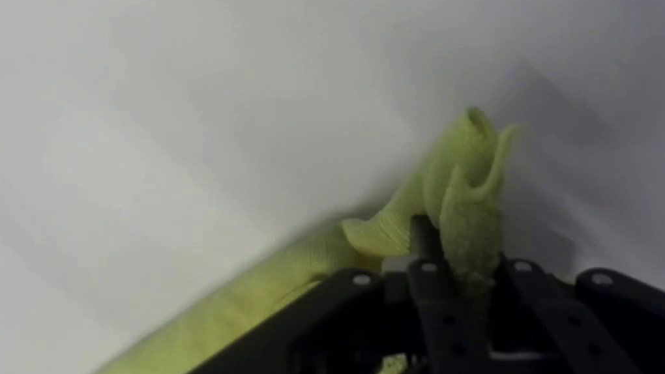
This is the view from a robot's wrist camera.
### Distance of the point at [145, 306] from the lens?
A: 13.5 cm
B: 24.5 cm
B: 24.5 cm

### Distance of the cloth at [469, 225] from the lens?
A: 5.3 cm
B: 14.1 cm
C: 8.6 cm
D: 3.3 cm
B: 14.1 cm

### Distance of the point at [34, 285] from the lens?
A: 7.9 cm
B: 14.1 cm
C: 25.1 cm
C: 25.1 cm

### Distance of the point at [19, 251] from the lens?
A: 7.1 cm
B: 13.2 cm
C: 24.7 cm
C: 24.7 cm

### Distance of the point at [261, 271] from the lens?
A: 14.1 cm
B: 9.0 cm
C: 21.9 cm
C: 21.9 cm

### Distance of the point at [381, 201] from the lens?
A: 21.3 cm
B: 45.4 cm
A: 21.3 cm

